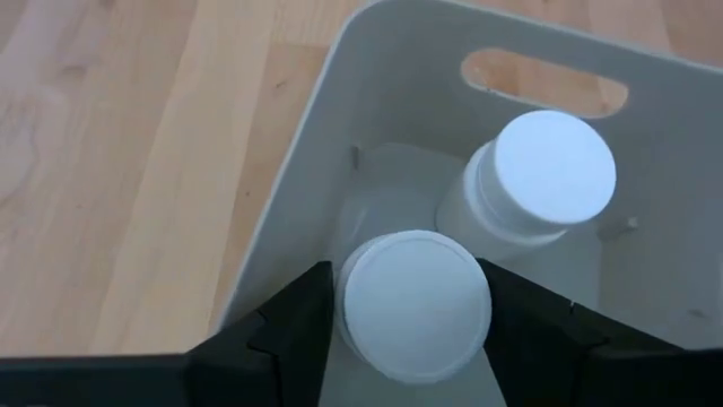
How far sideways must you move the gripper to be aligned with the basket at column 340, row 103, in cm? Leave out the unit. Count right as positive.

-1.9

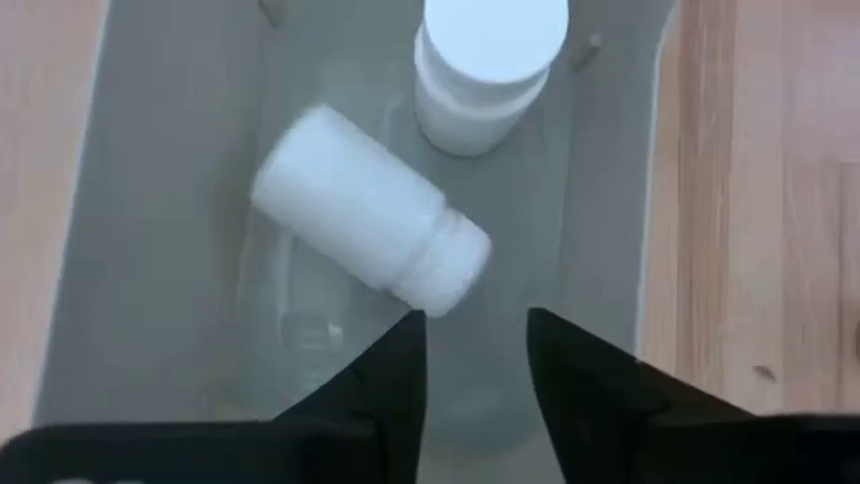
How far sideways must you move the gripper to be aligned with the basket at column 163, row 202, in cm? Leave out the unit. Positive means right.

-7.8

